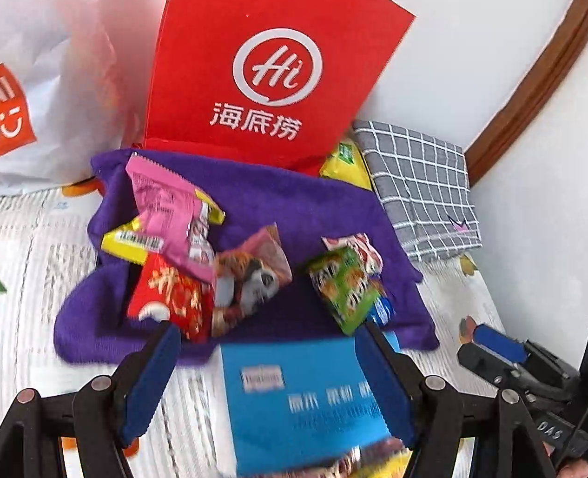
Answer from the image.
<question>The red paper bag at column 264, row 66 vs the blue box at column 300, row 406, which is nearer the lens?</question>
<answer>the blue box</answer>
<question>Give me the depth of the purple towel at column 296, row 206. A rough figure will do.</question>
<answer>~35 cm</answer>
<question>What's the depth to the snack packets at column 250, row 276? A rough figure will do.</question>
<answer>~20 cm</answer>
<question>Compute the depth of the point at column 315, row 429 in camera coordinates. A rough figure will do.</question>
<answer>~15 cm</answer>
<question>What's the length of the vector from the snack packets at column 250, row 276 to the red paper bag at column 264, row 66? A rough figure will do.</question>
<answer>~19 cm</answer>
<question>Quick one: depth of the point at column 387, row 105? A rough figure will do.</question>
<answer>~43 cm</answer>
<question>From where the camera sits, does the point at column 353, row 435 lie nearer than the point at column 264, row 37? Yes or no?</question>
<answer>yes</answer>
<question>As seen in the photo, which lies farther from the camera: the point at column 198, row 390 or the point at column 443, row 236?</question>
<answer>the point at column 443, row 236</answer>
